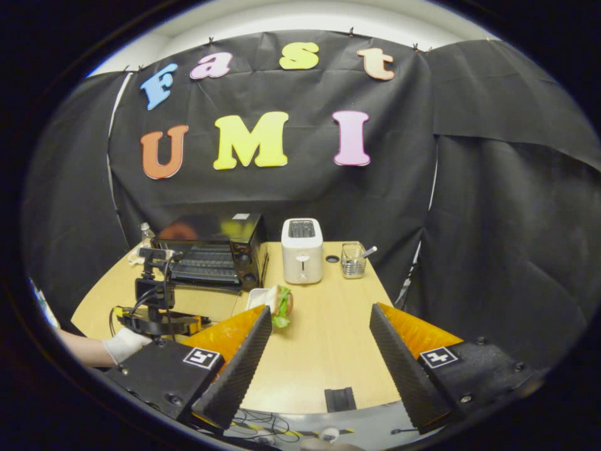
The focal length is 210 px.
Q: What's the distance to the point at (x=417, y=312) from the camera position, in cm?
A: approx. 95.9 cm
Q: Compared with the point at (x=182, y=299), is the point at (x=414, y=280) closer to the camera? True or false?
A: false
Q: For the point at (x=356, y=214) and the sandwich at (x=278, y=304), whose distance to the camera is larger?
A: the point at (x=356, y=214)
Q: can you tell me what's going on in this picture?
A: a gripper with two dark jaws is held over a light wooden table with a black toaster oven, a white toaster and some food on it, in front of a black curtain with colorful letters.
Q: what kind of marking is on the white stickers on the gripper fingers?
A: black and white square tags
Q: How far from the camera would you say the point at (x=310, y=82) is, in cm?
A: approx. 72.6 cm
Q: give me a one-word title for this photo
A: kitchen
